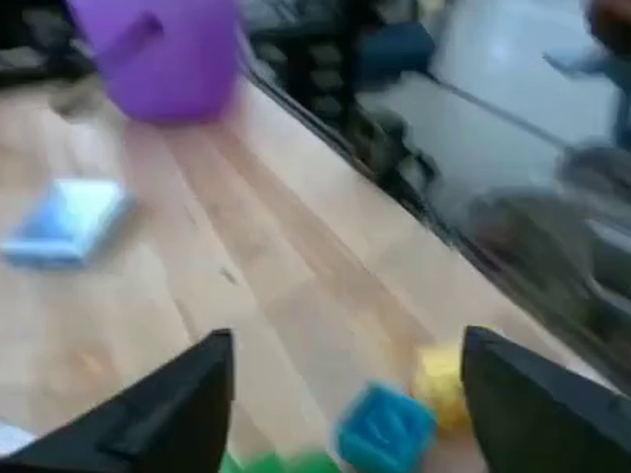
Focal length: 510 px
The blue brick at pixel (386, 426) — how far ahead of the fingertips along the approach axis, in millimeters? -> About 90mm, forward only.
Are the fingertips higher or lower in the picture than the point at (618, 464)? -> The fingertips are higher in the picture.
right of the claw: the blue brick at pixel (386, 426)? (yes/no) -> yes
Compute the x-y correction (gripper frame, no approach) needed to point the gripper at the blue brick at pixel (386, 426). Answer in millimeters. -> You'd move 25mm right and 90mm down.
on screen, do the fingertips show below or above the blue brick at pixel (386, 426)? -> The fingertips appear above the blue brick at pixel (386, 426) in the image.
